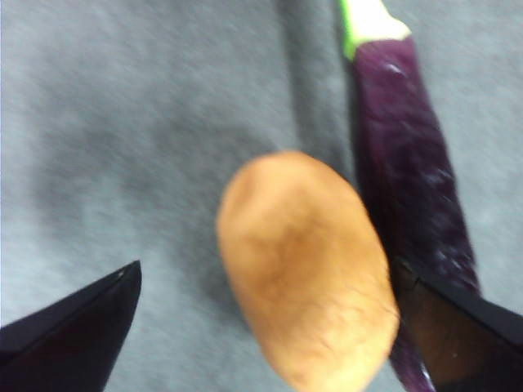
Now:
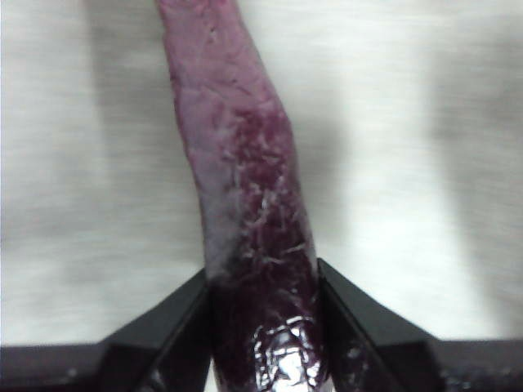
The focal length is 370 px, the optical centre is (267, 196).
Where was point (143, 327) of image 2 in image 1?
on the gripper
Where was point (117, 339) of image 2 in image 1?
on the gripper
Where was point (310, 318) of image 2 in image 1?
moved
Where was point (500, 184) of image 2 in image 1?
out of view
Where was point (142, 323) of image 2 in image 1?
on the gripper
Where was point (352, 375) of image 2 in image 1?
on the gripper
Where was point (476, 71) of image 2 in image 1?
out of view
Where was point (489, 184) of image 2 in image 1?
out of view
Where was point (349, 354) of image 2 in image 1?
on the gripper
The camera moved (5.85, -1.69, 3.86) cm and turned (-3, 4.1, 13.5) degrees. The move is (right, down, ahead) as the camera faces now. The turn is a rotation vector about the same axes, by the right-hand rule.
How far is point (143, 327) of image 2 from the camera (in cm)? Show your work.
Same point in image 1: it moves with the camera, so can't triangulate
Depth by eye ≈ 8.5 cm
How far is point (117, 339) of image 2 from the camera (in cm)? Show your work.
Same point in image 1: it moves with the camera, so can't triangulate
Depth by eye ≈ 7.9 cm
